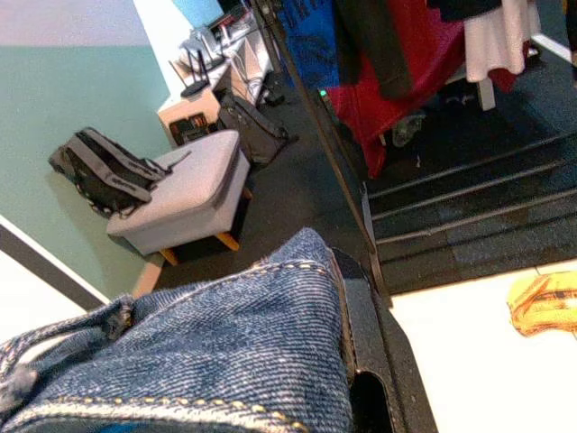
distance camera to the spot at pixel (302, 89): 71.4 cm
depth to the spot at pixel (500, 246): 103.5 cm
the spot at pixel (562, 344) depth (from camera): 83.7 cm
the spot at pixel (143, 176)-the spot at pixel (248, 341) closer to camera: The spot at pixel (248, 341)
the spot at pixel (141, 400) distance from viewpoint: 6.1 cm
